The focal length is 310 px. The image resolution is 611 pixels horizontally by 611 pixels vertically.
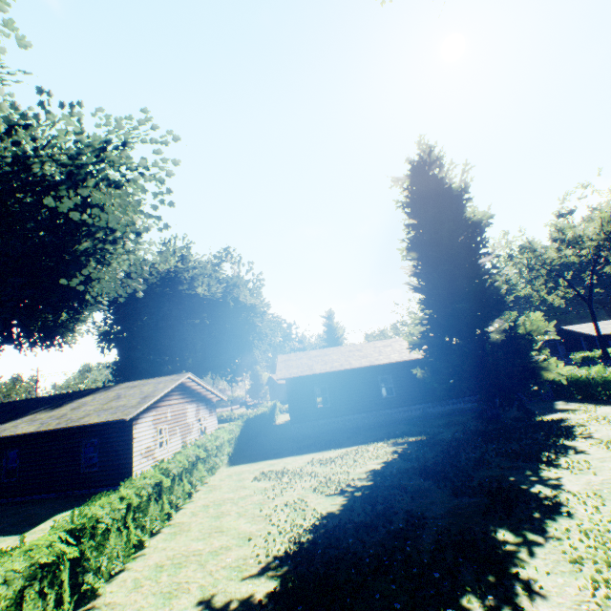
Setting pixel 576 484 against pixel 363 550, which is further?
pixel 576 484

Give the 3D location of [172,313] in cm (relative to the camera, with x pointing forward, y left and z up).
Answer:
(3209, 1399, -85)

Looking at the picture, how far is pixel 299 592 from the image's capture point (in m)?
6.15

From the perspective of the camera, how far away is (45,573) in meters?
5.55

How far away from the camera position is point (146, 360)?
126ft

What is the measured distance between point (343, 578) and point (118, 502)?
5.84 m

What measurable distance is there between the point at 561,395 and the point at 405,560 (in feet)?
81.7

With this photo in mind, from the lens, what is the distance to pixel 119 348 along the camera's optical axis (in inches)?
1625

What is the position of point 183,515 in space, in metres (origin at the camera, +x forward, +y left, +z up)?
(11.17, 4.45, -7.66)

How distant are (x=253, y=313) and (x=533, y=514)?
32830 mm

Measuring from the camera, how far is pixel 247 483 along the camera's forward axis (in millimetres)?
13781

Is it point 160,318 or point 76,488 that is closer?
point 76,488

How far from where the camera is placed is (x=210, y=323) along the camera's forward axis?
1419 inches

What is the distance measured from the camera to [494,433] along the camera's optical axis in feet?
51.5

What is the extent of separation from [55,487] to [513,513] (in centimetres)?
2121

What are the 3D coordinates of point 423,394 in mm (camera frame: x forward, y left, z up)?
(23234, -8967, -6789)

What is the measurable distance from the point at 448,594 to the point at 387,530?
2.47 meters

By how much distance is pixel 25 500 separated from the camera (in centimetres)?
1664

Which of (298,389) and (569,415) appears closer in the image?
(569,415)

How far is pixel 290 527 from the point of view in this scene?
8.93 metres

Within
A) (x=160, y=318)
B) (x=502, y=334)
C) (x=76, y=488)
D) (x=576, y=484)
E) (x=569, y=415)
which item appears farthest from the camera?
(x=160, y=318)

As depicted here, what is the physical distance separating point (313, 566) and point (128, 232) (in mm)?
14058

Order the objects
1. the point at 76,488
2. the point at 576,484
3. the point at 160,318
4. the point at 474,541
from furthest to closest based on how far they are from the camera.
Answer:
the point at 160,318
the point at 76,488
the point at 576,484
the point at 474,541
